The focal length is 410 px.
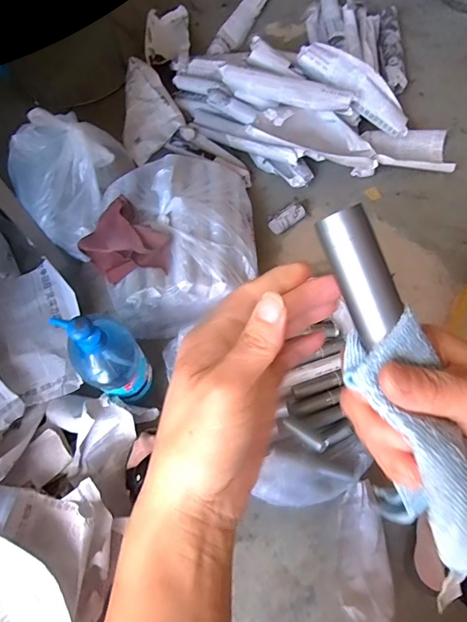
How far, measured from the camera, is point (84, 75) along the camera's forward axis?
0.99 m

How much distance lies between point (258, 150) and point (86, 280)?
17.32 inches

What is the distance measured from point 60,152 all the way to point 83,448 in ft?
1.66

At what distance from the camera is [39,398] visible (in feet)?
2.25

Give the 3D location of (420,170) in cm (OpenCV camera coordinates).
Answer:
(38.8, -29.3, 84.8)

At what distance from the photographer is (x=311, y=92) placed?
81.5cm

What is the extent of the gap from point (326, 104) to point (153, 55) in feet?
1.63

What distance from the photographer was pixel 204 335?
21.6 centimetres

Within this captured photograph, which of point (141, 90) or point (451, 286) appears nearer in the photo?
point (451, 286)

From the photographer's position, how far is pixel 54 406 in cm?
67.4

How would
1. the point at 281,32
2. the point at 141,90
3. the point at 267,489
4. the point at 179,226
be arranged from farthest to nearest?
the point at 281,32 > the point at 141,90 > the point at 179,226 > the point at 267,489

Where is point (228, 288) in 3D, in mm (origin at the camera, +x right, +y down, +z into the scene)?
(-9, -38, 689)

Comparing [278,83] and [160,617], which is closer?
[160,617]

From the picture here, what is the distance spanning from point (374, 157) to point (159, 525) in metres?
0.82

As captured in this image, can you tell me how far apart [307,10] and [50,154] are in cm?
81.1

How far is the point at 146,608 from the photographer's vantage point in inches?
7.13

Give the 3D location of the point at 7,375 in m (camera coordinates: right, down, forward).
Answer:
(-0.384, 0.110, 0.694)

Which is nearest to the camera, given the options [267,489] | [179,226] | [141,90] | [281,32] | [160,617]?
[160,617]

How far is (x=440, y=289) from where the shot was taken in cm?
79.0

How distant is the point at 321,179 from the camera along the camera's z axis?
87.5 cm

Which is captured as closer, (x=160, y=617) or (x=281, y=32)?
(x=160, y=617)

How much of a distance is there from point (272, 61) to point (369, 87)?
207mm

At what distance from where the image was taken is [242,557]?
0.63 m
